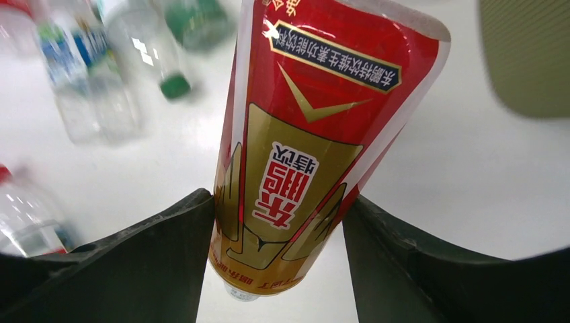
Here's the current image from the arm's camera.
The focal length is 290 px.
In this image, the depth of the spot at column 486, row 232 is roughly 333 millimeters.
The 3D distance between the spot at column 290, row 46 and the spot at column 411, row 33 comes to 30 millimeters.
Of the spot at column 542, row 24 and the spot at column 58, row 87, the one sitting further away is the spot at column 58, row 87.
The distance between the lens and the spot at column 290, row 46 is 76 millimeters.
Of the spot at column 411, row 33 and the spot at column 242, row 198, the one farther from the camera is the spot at column 242, row 198.
